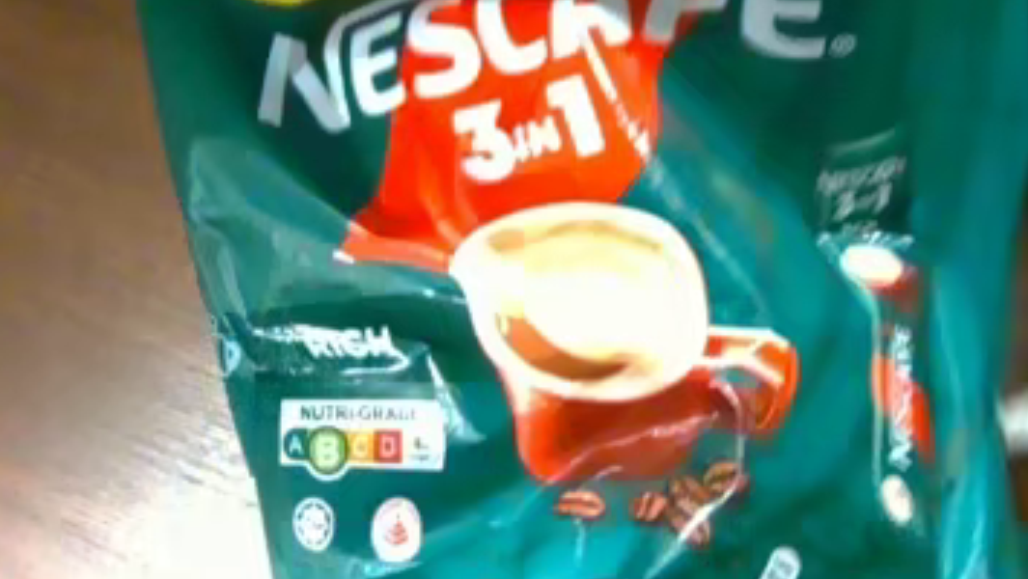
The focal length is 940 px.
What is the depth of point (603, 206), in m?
0.194
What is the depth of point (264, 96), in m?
0.213
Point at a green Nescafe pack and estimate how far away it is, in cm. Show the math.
Position in the image: (592, 30)
Edge pixels: (207, 303), (1006, 295)
Apparent span = sqrt((1006 - 207)**2 + (303 - 295)**2) = 799 px
Physical span ~ 17.7 cm
Depth = focal length * physical span / apparent span = 940 * 17.7 / 799 = 20.8 cm
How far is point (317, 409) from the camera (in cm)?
22.4
